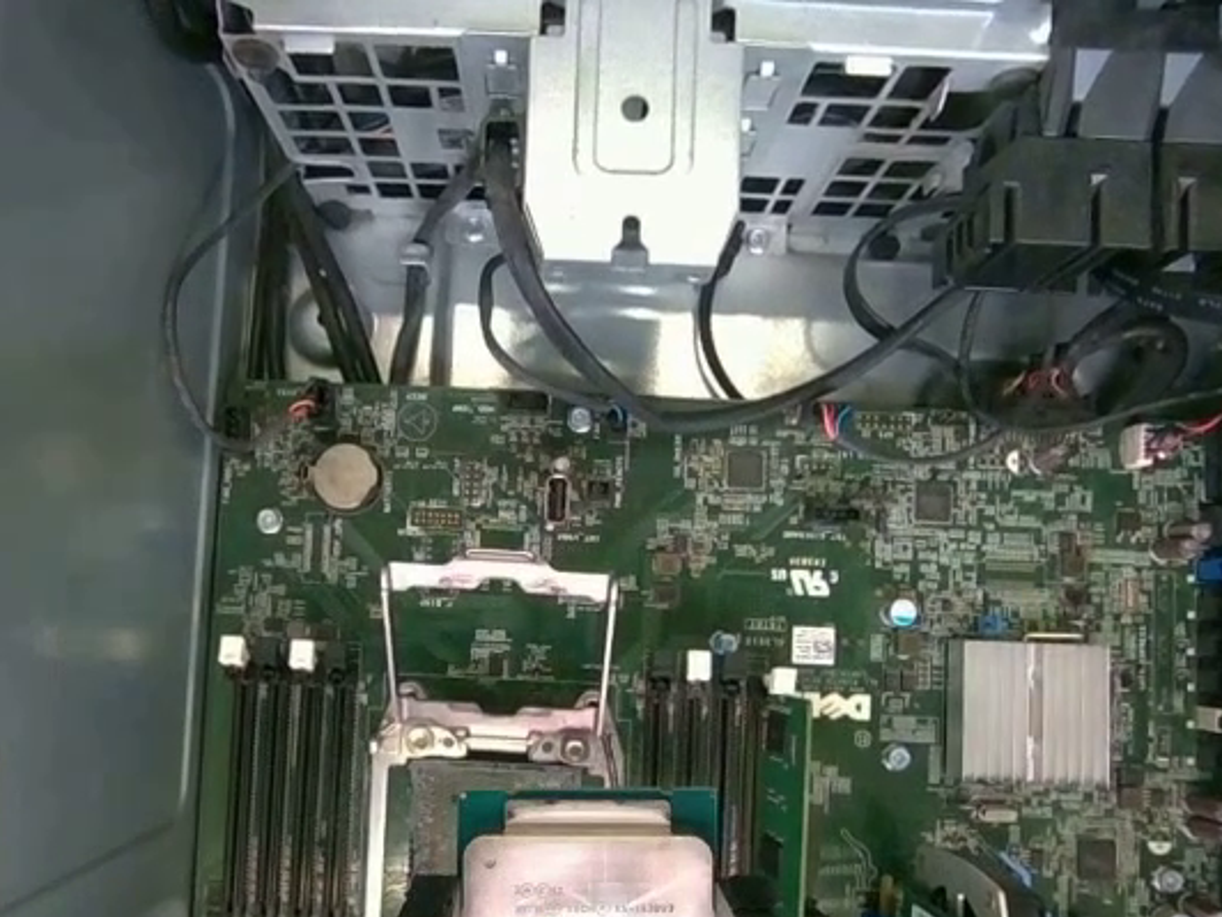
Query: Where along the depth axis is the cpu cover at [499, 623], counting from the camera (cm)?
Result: approximately 27.9 cm
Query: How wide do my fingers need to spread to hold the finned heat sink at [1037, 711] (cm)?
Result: approximately 4.7 cm
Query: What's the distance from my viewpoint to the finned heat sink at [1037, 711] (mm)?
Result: approximately 265 mm
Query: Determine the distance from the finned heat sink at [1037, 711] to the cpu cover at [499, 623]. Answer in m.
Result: approximately 0.160 m
